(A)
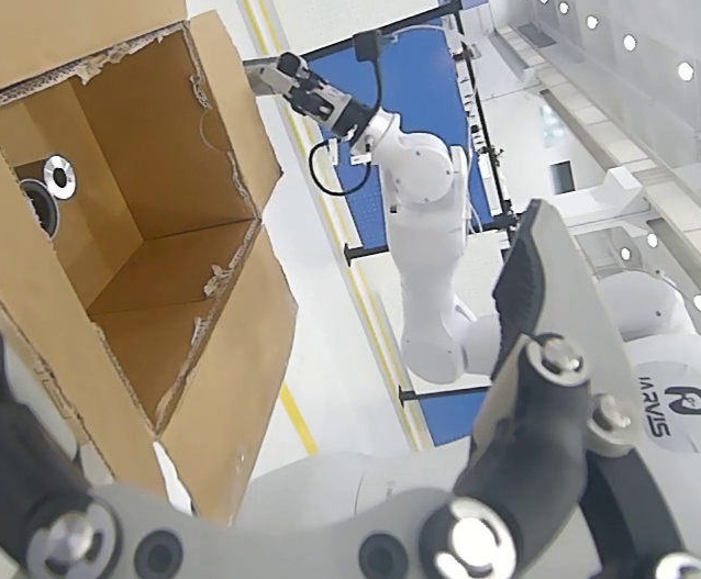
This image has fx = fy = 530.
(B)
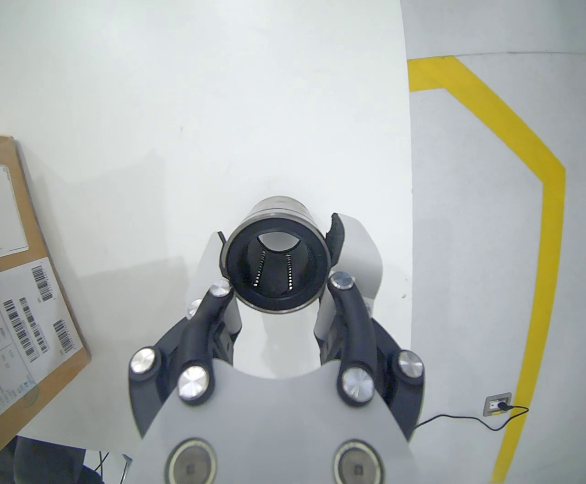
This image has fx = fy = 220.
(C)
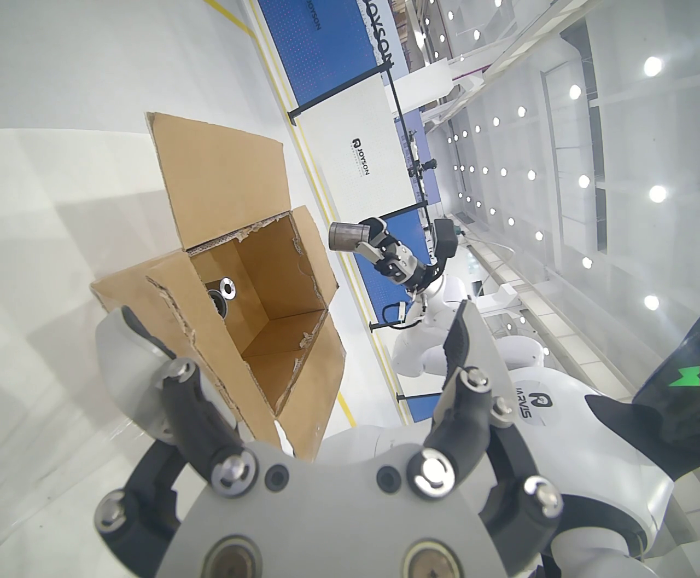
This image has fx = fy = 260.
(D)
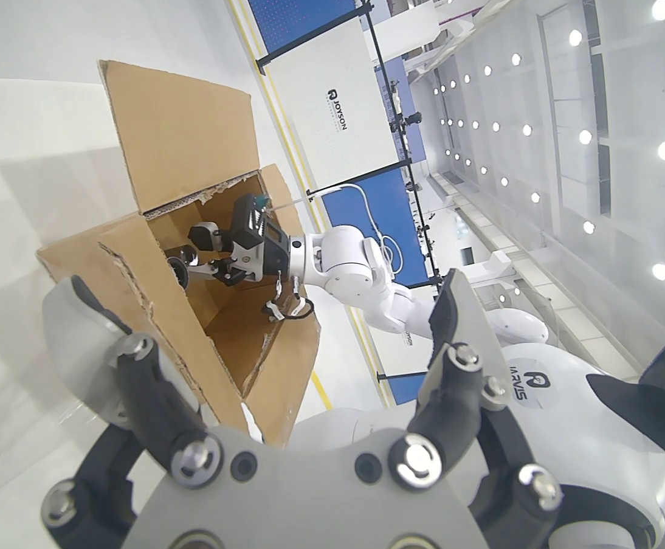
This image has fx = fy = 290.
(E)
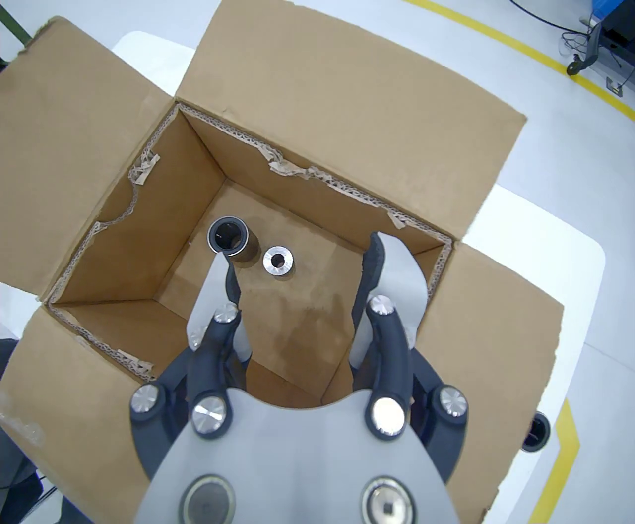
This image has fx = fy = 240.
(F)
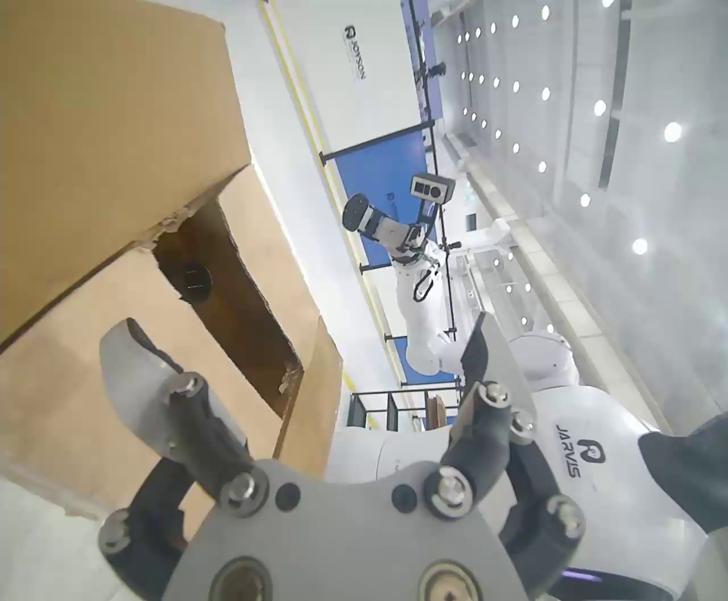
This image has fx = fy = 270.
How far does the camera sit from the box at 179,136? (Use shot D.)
It's about 278 mm away.
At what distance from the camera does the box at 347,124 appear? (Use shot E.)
203 mm or so.
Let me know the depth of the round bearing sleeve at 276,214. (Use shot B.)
Its depth is about 100 mm.
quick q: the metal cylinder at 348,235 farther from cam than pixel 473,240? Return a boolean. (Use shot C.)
false
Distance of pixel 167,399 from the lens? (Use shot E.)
Approximately 70 mm.
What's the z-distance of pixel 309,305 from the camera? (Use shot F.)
I'd estimate 389 mm.
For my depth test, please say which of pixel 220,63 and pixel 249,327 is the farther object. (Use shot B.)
Pixel 249,327 is further away.
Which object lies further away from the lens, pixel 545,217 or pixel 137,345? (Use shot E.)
Pixel 545,217 lies farther out.
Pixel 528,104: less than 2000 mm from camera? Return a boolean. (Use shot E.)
true
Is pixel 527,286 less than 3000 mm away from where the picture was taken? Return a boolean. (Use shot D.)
false
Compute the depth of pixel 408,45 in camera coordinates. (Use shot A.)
2988 mm, roughly.
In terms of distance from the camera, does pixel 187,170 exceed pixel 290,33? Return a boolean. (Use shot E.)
true
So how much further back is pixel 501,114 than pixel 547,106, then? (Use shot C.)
Around 1168 mm, I think.
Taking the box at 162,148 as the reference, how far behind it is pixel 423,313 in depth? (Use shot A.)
Approximately 259 mm.
